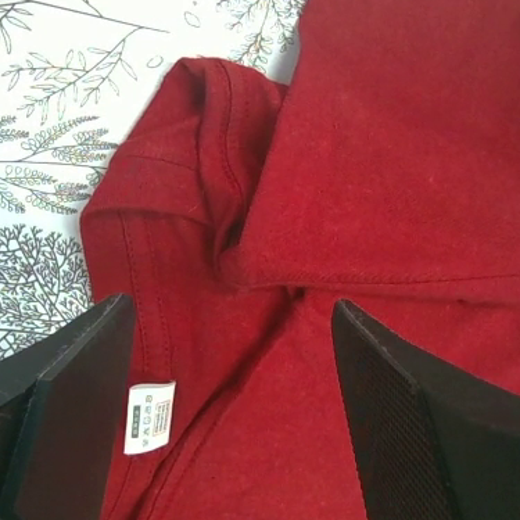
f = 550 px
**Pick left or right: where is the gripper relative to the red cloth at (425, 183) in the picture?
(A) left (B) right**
(A) left

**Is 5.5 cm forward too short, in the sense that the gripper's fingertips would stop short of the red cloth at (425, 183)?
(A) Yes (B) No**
(A) Yes

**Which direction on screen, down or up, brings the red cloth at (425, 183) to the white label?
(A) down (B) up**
(A) down

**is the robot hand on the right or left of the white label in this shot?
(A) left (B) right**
(B) right

